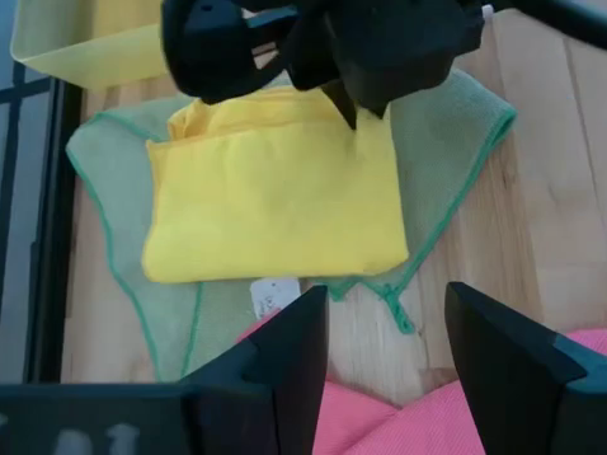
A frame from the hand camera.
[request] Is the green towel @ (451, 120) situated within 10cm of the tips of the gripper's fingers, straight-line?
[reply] No
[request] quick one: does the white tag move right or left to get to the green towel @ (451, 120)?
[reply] right
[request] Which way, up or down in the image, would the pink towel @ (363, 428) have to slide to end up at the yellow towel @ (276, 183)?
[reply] up
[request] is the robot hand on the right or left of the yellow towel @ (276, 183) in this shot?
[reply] right
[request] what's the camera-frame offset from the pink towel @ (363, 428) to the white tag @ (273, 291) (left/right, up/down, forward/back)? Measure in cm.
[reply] left by 6.5; up by 8.8; forward by 2.7
